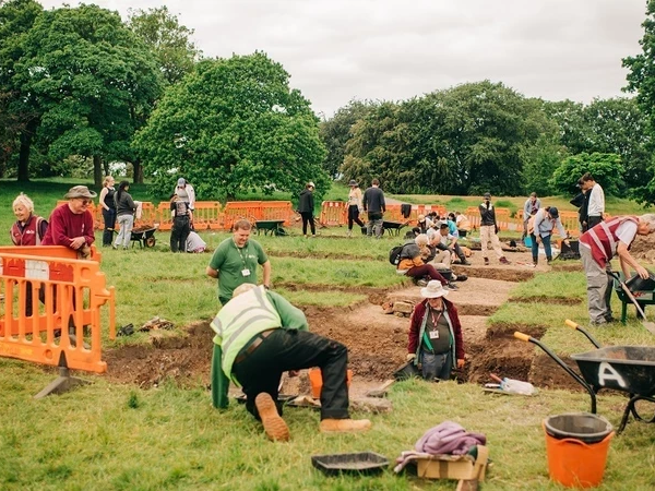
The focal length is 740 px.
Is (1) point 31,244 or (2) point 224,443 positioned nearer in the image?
(2) point 224,443

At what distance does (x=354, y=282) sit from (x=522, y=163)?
178 ft

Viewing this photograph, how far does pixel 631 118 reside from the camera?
74.9 m

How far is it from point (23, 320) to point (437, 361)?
4774 mm

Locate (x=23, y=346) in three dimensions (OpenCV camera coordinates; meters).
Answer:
(-3.13, 1.04, 7.67)

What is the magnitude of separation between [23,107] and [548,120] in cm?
4963

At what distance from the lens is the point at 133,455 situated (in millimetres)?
5666

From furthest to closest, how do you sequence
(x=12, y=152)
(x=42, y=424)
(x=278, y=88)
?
(x=12, y=152) > (x=278, y=88) > (x=42, y=424)

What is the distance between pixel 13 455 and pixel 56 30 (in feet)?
135

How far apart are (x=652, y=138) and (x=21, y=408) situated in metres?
31.9

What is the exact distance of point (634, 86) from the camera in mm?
31853

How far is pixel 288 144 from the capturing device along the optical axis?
35424 mm

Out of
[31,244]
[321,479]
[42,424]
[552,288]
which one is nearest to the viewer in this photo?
[321,479]

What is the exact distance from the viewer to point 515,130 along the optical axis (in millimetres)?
68100

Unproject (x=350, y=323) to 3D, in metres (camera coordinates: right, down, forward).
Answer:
(0.38, 1.28, 12.18)

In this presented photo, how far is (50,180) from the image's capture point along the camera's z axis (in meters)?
51.5

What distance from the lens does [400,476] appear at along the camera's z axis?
5.10 meters

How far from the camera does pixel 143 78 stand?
43628 mm

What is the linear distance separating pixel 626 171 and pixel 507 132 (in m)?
11.1

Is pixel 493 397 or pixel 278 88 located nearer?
pixel 493 397

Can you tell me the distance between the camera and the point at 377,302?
46.0 feet

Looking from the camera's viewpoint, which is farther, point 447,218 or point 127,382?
point 447,218

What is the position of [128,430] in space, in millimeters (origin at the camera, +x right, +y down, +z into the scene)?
(-1655, 1537, 6191)
